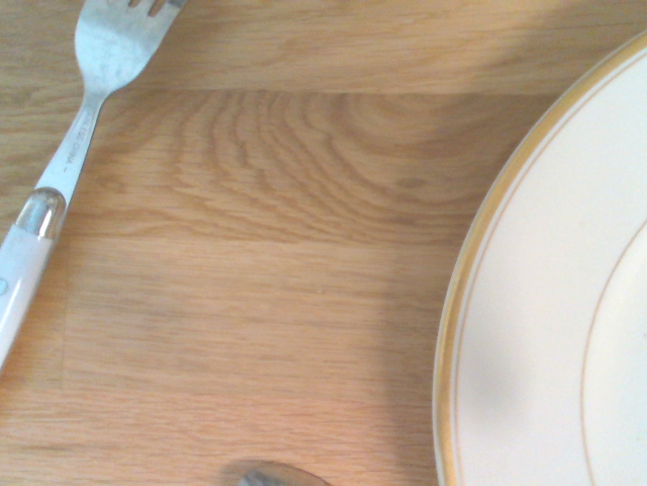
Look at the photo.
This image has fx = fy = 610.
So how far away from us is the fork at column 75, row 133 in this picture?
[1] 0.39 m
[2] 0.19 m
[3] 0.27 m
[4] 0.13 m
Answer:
2
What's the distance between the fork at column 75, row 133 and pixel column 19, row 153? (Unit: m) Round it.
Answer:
0.03 m
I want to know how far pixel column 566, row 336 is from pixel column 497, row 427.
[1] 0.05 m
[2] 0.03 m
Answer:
2
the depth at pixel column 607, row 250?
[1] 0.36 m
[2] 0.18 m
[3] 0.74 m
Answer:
2
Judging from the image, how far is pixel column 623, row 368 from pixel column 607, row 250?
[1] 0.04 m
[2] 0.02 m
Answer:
1
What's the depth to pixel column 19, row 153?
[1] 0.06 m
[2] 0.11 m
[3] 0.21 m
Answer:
3
